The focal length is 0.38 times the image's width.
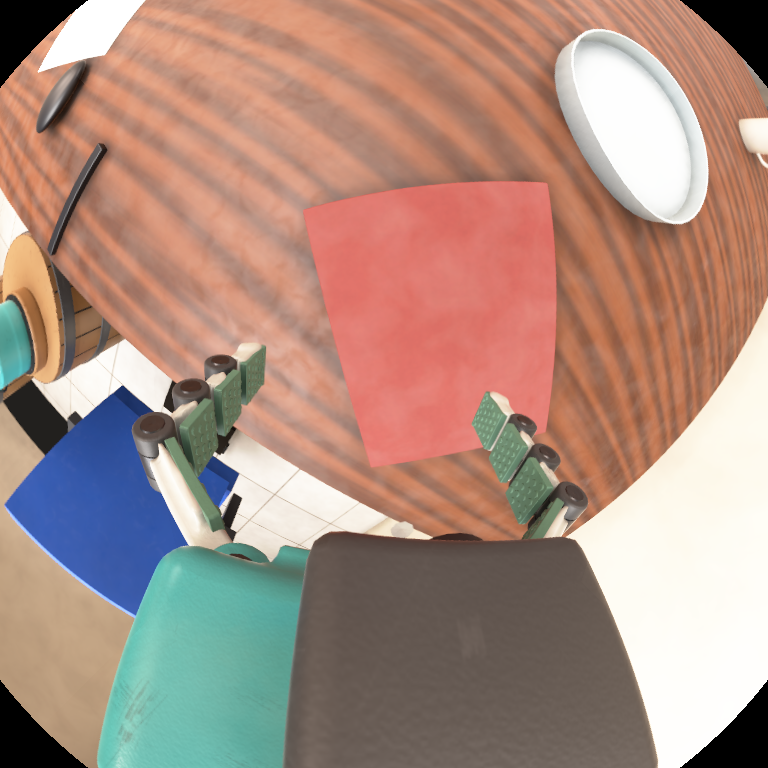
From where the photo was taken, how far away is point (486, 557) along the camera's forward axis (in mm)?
23

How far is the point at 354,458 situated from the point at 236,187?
0.334m

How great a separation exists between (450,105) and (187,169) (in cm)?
26.3

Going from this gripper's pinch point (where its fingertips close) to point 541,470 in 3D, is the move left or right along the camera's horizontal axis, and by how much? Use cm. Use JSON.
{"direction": "right", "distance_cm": 6.5}

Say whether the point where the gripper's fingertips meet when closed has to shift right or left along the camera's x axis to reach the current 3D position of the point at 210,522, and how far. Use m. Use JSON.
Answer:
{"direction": "left", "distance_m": 0.035}

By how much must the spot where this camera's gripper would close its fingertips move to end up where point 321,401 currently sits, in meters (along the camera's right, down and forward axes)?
(-0.065, 0.018, 0.169)

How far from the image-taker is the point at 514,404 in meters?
0.298

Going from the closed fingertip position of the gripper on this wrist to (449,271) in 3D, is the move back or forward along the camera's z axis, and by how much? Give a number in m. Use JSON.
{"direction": "forward", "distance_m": 0.083}

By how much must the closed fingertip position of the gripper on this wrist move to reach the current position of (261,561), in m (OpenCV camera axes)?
(-0.020, 0.034, -0.103)

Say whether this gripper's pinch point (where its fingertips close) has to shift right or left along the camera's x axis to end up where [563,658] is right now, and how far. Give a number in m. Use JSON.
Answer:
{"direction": "right", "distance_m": 0.019}

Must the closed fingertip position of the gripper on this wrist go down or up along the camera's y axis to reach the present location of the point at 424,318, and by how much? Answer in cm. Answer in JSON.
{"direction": "up", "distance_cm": 5.9}

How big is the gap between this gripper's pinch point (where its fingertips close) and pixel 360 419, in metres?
0.156

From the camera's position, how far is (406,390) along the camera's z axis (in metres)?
0.286

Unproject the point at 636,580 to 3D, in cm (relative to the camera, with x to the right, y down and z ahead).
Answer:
(72.3, 56.2, 47.2)

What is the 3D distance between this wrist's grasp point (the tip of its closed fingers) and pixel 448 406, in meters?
0.164

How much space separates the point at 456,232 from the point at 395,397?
165mm

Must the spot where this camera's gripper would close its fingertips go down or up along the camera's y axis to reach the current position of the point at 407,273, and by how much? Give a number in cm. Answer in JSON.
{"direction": "up", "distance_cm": 9.4}

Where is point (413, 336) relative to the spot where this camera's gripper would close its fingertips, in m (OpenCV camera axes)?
(0.031, -0.044, 0.111)

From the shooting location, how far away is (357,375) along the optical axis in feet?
0.909

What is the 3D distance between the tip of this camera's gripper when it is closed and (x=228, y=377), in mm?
73
